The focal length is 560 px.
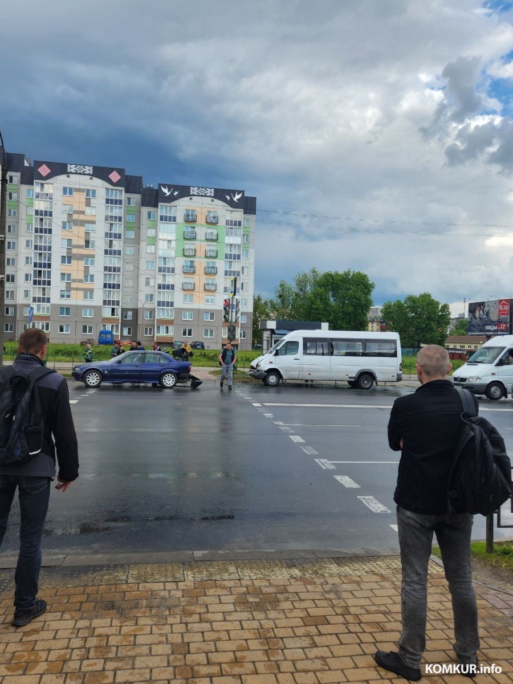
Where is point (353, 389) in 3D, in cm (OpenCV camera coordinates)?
(432, 210, 2520)

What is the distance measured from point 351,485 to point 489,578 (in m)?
3.27

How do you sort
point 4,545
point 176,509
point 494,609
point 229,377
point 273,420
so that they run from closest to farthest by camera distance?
point 494,609 < point 4,545 < point 176,509 < point 273,420 < point 229,377

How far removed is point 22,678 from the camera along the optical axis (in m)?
3.04

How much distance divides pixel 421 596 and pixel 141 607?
189 cm

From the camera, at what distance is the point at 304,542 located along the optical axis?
5.62 m

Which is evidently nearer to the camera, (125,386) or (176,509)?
(176,509)

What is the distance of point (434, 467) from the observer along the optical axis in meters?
3.24

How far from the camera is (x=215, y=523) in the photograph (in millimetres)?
6117

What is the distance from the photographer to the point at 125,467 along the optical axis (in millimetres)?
8531

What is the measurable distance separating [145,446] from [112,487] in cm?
273

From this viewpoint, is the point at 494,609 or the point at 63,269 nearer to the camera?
the point at 494,609

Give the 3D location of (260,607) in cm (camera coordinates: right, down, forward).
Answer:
(3, 186, 394)

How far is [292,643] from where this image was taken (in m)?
3.48

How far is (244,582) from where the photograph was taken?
4359 mm

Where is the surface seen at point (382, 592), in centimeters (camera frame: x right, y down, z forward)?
(96, 191, 429)

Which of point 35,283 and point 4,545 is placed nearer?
point 4,545

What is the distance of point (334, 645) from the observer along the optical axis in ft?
11.4

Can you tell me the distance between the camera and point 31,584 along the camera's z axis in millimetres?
3705

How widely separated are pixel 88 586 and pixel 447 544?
266 cm

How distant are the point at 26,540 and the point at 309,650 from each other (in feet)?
6.42

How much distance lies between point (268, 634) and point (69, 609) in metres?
1.37

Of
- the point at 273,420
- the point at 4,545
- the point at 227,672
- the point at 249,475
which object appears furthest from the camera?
the point at 273,420
